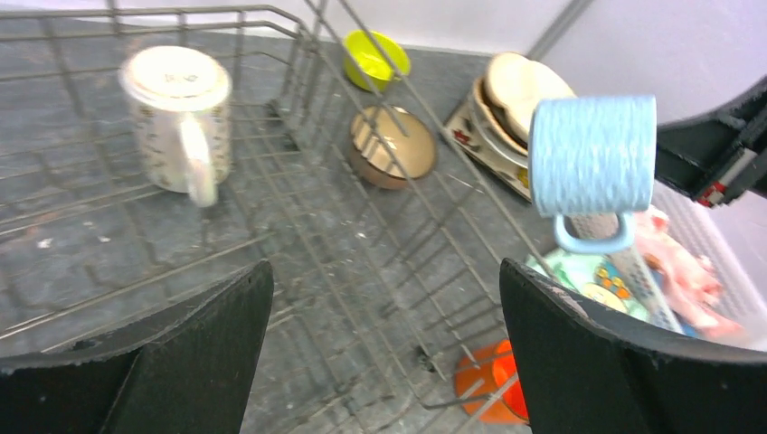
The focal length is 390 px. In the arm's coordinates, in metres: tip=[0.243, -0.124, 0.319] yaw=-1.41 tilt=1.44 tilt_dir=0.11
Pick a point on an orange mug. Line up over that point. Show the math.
Orange mug: at (497, 370)
Going straight down, the gripper lands at: (273, 384)
Error right in the picture ≈ 0.229 m
Error up in the picture ≈ 0.017 m
Picture right, in the arm's axes = (cos(yaw), sin(yaw)) = (cos(-1.41), sin(-1.41)) = (0.160, -0.987)
Picture up, in the arm's axes = (-sin(yaw), cos(yaw)) = (0.987, 0.160)
Move = error right * picture right + error up * picture up = 0.229 * (0.160, -0.987) + 0.017 * (0.987, 0.160) = (0.053, -0.223) m
Goal = tip + move = (0.243, -0.124) + (0.053, -0.223) = (0.296, -0.347) m
Distance to move = sqrt(0.053^2 + (-0.223)^2) = 0.229 m
Lined up before the move (within 0.02 m)? 0.229 >= 0.02, so no
